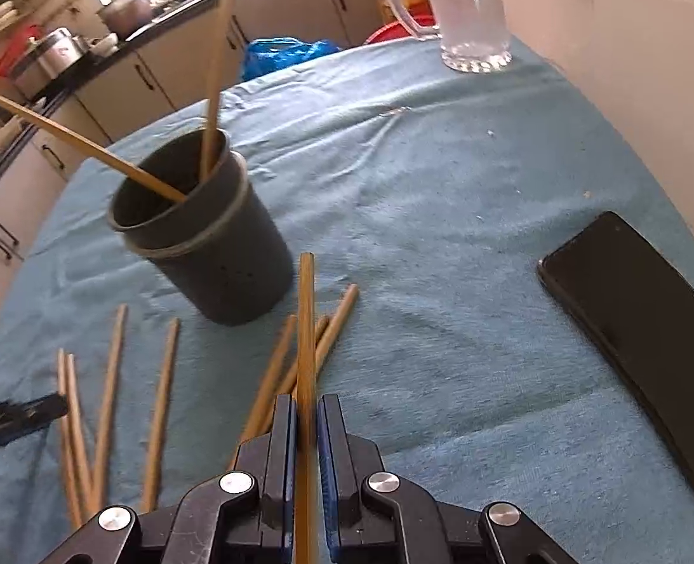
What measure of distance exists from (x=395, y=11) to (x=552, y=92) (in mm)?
190

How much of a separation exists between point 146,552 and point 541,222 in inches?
10.06

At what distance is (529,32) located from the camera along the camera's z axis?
560 millimetres

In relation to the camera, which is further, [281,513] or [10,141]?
[10,141]

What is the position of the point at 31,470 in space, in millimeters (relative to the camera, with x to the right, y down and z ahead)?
(-251, 152, 210)

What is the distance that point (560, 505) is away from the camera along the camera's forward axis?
0.14 m

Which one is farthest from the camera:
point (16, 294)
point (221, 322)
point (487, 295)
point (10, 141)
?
point (10, 141)

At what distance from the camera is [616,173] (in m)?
0.23

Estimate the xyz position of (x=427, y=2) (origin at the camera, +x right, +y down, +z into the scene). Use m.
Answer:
(0.258, -0.808, 0.906)

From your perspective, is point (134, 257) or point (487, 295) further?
point (134, 257)

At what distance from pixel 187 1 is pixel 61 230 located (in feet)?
5.03

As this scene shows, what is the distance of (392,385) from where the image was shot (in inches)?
7.68

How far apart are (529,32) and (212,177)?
0.71m

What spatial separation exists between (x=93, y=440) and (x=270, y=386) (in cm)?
14.7

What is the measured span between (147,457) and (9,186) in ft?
4.04

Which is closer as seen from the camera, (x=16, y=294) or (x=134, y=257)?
(x=134, y=257)

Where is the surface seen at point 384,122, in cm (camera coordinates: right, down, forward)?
(3.7, -14.5, 33.5)

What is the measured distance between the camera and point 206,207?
0.18 m

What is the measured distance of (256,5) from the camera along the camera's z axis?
3.546 feet

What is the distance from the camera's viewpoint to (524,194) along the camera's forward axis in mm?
246

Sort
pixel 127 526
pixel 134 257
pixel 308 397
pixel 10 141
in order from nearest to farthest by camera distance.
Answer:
1. pixel 127 526
2. pixel 308 397
3. pixel 134 257
4. pixel 10 141

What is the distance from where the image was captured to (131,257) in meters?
0.33

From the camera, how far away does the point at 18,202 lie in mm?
902
